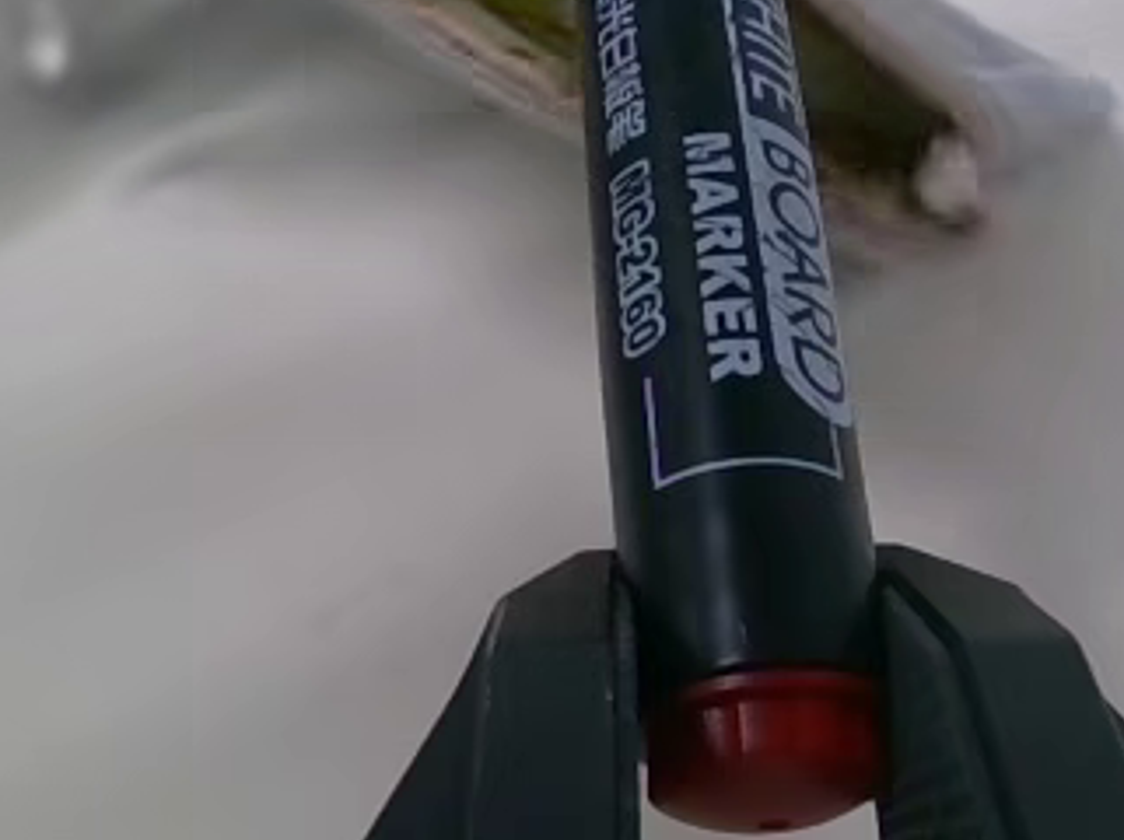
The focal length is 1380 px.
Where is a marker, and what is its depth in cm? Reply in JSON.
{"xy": [747, 540], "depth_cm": 9.1}
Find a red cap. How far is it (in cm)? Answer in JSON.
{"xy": [754, 750], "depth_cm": 8.5}
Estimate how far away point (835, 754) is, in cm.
8.5
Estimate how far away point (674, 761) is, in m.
0.09
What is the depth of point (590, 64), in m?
0.12
